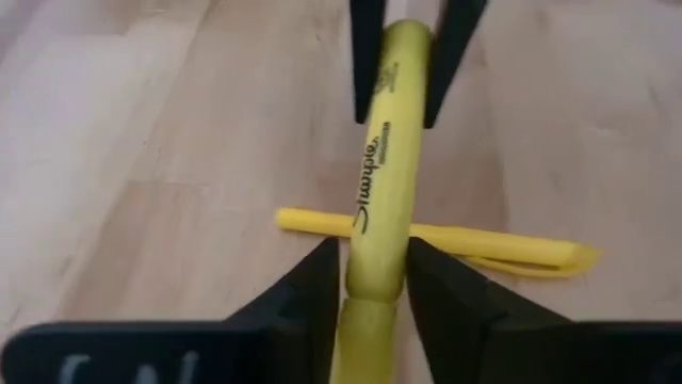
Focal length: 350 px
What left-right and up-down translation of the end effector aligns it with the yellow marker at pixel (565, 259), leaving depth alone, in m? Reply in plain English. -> Adjust 0.085 m to the right and 0.020 m down.
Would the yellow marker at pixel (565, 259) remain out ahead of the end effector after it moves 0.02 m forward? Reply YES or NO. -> YES.
